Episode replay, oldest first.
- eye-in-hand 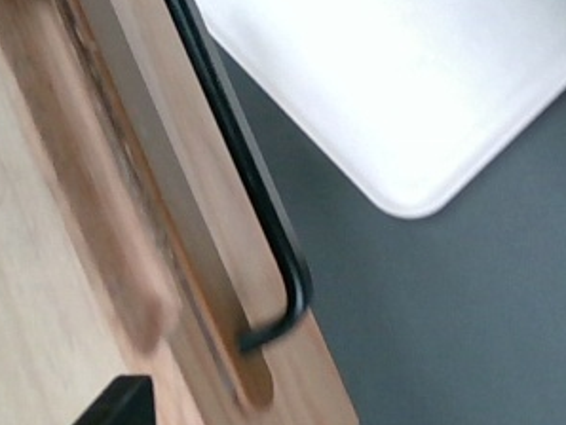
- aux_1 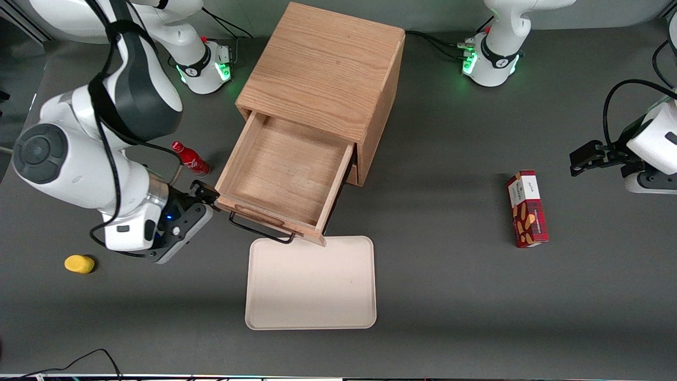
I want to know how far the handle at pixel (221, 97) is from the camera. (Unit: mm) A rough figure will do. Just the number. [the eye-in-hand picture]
246
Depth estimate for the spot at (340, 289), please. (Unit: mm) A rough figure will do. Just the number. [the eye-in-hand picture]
522
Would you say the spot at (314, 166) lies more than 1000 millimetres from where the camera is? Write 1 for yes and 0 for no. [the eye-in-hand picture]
0
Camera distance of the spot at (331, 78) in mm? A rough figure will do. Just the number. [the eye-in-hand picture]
497
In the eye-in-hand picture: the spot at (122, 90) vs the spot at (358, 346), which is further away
spot at (358, 346)
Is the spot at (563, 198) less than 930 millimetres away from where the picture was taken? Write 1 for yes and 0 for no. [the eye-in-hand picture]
1
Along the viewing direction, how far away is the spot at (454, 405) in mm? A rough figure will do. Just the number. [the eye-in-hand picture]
516
